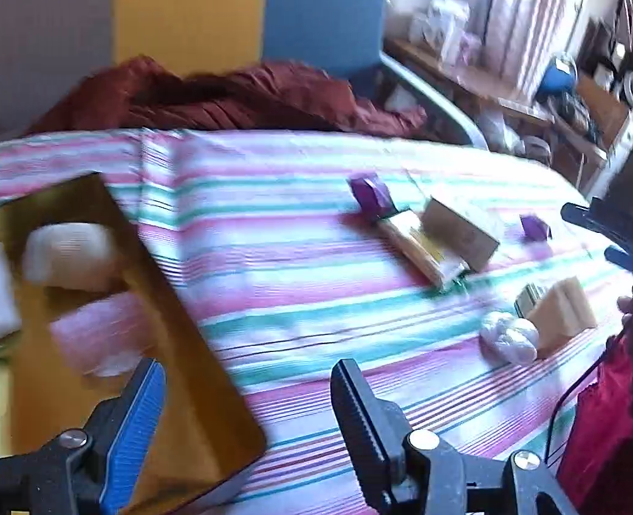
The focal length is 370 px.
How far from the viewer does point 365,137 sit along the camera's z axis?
1.851ft

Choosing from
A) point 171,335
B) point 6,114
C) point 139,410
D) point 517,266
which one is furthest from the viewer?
point 6,114

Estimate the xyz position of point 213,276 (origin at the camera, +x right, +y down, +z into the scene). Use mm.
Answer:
(-86, 16, 304)

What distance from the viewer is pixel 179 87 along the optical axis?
1.786 feet

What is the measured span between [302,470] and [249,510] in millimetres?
43

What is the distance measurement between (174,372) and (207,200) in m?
0.194

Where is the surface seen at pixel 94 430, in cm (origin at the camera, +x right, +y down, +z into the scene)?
(-5.0, 4.1, 6.9)

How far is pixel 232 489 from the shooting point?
172 millimetres

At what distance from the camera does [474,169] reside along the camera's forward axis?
1.980 ft

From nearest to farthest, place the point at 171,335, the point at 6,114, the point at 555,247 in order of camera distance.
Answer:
the point at 171,335 < the point at 555,247 < the point at 6,114

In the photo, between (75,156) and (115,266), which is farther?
(75,156)

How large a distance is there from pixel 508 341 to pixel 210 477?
27.2 cm

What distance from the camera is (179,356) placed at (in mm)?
240

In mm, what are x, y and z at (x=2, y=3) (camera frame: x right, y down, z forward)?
(-736, -662, 514)

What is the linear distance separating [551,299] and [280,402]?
0.271 metres

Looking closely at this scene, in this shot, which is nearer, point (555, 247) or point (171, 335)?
point (171, 335)

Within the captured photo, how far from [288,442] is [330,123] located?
19.18 inches

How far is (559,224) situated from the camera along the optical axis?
22.55 inches

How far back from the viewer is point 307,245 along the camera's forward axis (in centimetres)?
35.9

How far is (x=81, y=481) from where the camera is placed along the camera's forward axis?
55 mm

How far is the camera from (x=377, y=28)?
0.955 m

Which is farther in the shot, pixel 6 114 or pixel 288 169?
pixel 6 114

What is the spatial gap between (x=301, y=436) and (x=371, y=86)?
1.058 m
